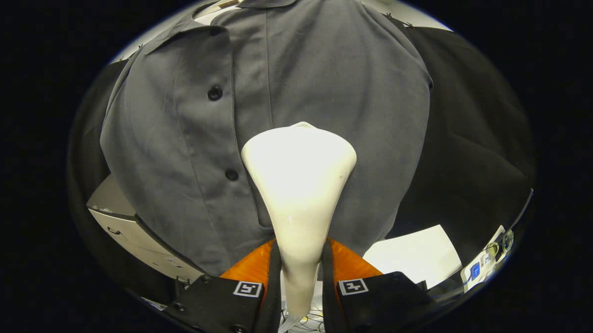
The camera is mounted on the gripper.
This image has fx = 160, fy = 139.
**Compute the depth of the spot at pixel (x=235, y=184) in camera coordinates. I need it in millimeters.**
168 millimeters.

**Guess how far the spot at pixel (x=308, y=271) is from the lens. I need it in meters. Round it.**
0.11 meters.

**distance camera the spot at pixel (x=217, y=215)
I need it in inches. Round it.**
7 inches.

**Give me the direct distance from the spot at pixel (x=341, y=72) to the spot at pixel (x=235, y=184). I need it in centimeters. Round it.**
17 centimeters.

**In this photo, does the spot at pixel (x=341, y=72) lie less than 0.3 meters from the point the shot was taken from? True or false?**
True.

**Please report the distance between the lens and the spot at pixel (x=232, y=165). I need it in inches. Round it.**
6 inches.

